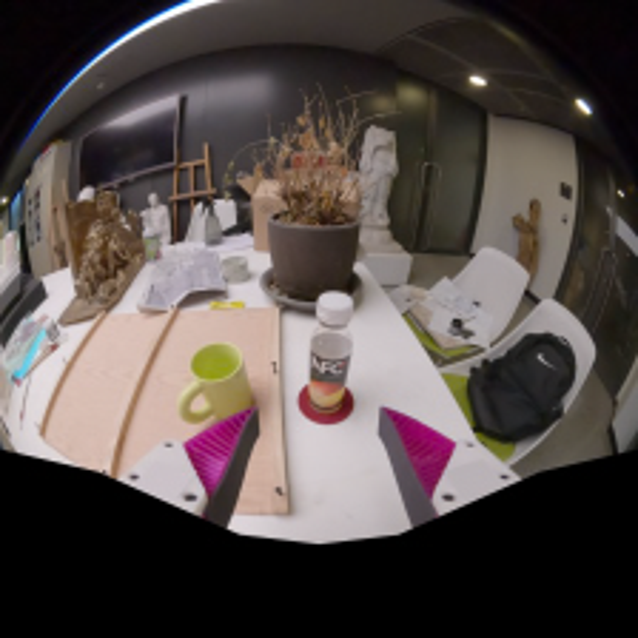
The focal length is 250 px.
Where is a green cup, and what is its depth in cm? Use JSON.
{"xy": [212, 363], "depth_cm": 34.6}
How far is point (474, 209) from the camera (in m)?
2.916
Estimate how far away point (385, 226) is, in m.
2.205
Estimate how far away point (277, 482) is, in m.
0.251
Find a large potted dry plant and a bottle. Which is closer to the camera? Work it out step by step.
Large potted dry plant: pixel (314, 243), depth: about 50.6 cm
Bottle: pixel (331, 343), depth: about 28.2 cm
Compare the depths: 28.2 < 50.6
Answer: bottle
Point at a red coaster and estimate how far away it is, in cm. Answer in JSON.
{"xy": [346, 408], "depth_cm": 37.0}
